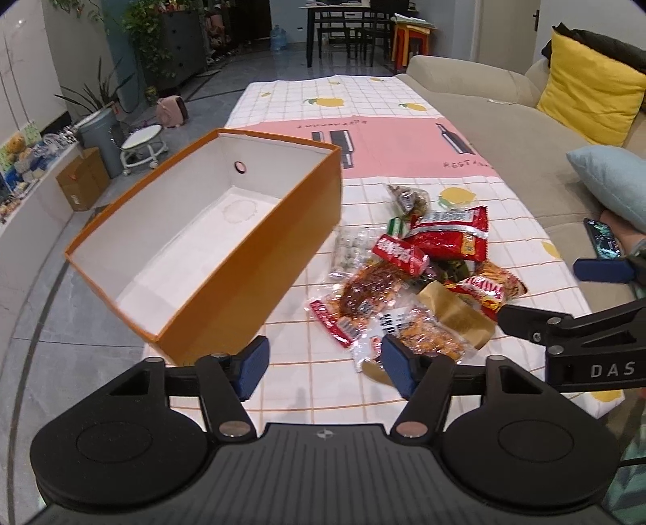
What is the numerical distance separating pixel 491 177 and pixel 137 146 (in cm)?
161.5

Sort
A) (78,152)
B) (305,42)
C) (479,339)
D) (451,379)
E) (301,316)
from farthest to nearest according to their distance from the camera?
(305,42)
(78,152)
(301,316)
(479,339)
(451,379)

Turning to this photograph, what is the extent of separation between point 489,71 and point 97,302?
5.907 ft

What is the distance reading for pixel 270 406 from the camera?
266 millimetres

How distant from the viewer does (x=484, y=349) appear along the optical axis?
0.958 ft

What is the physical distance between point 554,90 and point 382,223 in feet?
3.590

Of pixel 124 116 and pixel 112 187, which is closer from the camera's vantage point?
pixel 112 187

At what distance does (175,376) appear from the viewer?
83mm

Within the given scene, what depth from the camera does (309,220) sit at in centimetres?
34.0

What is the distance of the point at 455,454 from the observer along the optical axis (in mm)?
50

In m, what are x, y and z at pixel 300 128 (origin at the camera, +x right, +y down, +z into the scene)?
(-0.059, -0.333, 0.654)

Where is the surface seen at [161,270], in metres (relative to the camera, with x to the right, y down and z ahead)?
(-0.230, 0.001, 0.381)

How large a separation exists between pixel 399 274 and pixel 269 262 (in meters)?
0.141

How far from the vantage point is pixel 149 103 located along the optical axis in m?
2.324

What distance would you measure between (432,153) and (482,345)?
44.6 cm

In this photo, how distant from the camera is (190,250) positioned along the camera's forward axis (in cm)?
40.4

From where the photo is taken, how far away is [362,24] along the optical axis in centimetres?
282.6

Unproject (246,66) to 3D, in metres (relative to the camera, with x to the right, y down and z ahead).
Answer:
(-0.992, -2.568, 3.079)

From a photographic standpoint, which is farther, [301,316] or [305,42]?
[305,42]

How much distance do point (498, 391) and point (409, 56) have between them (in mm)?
3149

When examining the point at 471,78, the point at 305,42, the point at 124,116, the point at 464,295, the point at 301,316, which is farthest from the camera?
the point at 305,42

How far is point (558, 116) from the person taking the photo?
781 mm

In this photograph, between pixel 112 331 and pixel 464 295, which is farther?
pixel 112 331
